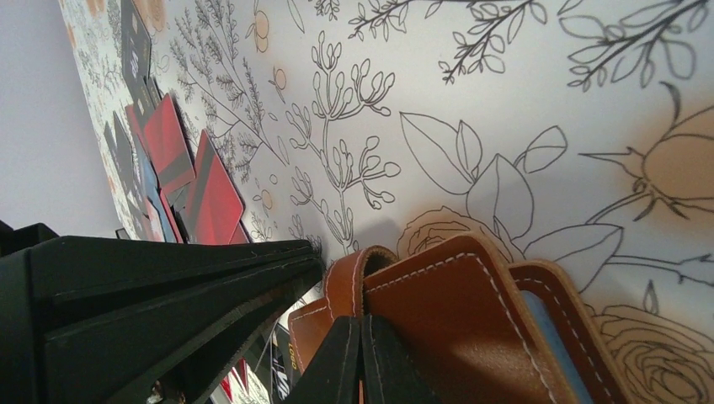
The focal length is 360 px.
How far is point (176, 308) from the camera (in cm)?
10.0
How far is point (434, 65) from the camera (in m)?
0.08
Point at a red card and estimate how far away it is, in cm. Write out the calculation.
Pixel: (164, 142)
Edges: (154, 112), (178, 188)
Size in pixels = sqrt((178 - 154)^2 + (188 - 112)^2) = 80 px
Actual size ≈ 5.3 cm
Distance = focal length * actual size / size in pixels = 360 * 5.3 / 80 = 23.9 cm
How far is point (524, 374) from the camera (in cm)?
6.4
